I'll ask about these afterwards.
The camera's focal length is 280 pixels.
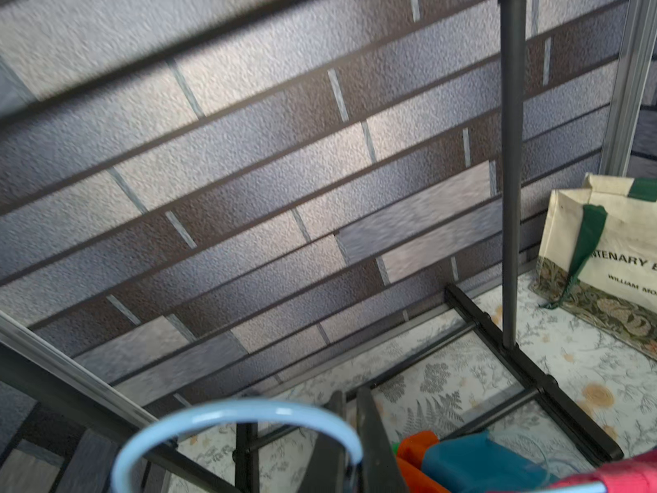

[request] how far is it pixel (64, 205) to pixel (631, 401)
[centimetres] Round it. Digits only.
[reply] 92
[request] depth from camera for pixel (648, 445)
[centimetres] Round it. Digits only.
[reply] 37
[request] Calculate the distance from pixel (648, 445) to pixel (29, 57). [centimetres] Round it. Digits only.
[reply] 95
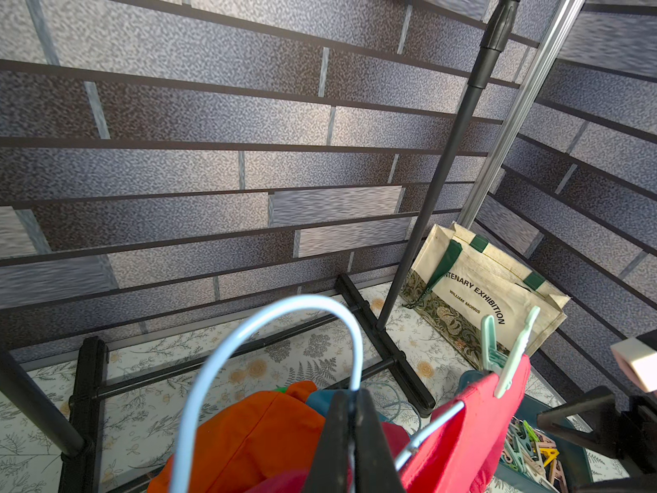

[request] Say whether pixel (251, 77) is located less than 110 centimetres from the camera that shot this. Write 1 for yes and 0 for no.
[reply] 1
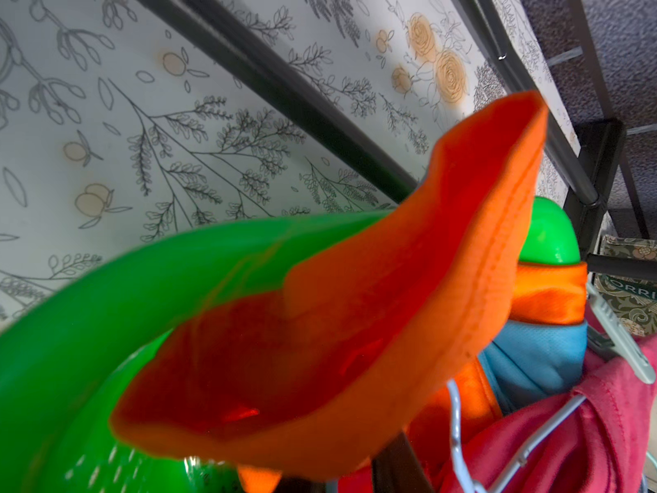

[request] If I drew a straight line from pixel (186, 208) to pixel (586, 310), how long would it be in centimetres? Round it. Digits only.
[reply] 24
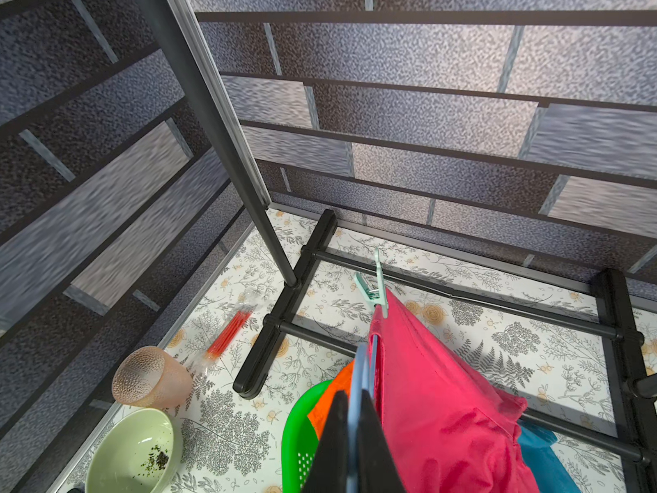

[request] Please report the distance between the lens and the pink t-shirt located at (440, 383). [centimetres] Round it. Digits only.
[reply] 33
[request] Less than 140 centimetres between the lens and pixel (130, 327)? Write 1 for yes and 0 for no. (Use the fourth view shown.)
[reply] 1
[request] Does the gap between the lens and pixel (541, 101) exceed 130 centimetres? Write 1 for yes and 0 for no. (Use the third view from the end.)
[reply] 0
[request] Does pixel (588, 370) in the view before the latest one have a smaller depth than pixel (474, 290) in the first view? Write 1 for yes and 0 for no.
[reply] 1
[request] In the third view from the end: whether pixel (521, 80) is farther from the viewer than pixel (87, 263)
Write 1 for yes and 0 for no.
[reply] 1
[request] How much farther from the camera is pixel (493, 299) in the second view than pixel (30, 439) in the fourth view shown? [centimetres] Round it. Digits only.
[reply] 16
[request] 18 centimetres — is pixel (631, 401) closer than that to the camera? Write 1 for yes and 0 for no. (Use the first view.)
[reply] 0
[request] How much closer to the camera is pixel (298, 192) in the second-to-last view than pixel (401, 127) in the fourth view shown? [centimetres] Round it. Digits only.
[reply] 29
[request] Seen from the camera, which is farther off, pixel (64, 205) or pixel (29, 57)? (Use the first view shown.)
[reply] pixel (64, 205)
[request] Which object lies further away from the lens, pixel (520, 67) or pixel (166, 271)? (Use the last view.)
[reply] pixel (166, 271)
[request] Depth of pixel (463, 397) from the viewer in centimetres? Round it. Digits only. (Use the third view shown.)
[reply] 17
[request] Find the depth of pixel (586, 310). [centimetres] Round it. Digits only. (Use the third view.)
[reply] 16
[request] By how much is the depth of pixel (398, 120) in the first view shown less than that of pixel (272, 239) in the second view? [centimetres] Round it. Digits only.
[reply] 17
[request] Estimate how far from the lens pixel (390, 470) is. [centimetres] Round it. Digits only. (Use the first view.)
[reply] 6
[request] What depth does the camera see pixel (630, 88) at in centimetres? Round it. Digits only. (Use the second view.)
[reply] 52
